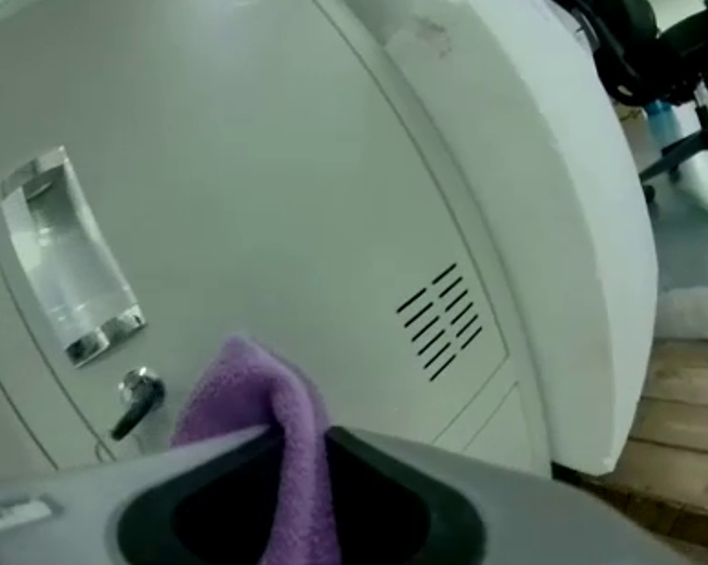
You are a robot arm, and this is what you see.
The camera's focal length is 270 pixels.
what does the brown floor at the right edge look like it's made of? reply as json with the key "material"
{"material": "wood"}
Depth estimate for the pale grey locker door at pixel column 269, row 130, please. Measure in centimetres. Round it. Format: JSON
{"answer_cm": 14}
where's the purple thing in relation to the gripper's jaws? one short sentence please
it's held between the gripper's two jaws.
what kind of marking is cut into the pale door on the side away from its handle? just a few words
rows of short dark slots
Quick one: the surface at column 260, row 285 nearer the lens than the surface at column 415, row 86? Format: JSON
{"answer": true}
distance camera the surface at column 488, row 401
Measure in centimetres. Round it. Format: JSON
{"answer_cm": 22}
